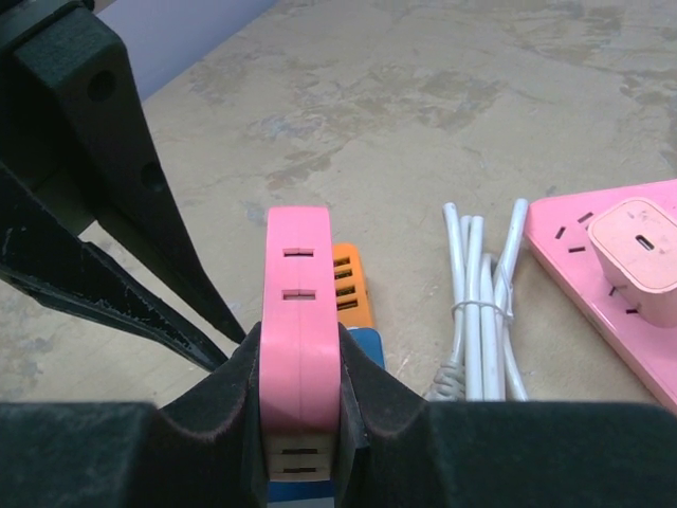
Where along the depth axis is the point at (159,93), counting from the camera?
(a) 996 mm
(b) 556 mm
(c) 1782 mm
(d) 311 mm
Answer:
b
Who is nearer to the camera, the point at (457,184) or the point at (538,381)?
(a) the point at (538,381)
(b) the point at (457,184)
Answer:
a
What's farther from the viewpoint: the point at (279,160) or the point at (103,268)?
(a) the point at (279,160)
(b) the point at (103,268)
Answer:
a
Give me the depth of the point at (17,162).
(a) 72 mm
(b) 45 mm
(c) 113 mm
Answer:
c
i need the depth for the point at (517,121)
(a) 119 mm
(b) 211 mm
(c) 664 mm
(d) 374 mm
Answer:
d
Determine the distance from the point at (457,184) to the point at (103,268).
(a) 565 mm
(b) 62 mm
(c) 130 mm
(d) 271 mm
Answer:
d
